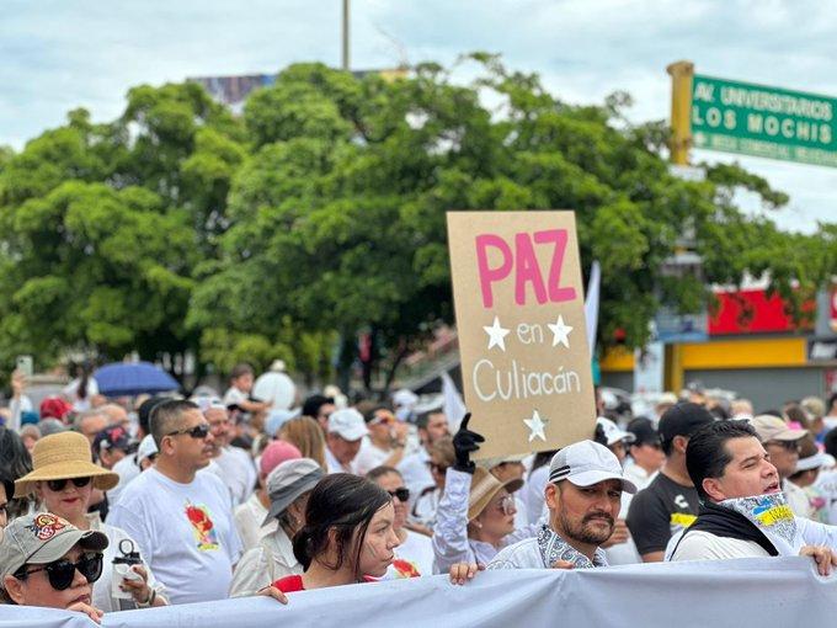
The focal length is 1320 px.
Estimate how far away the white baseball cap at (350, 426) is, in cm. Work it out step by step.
Edges: (327, 429), (368, 429)
True size ~ 28.6 cm
Apparent size = 368 - 327 = 41 px
Distance = focal length * true size / apparent size = 1320 * 28.6 / 41 = 920.8 cm
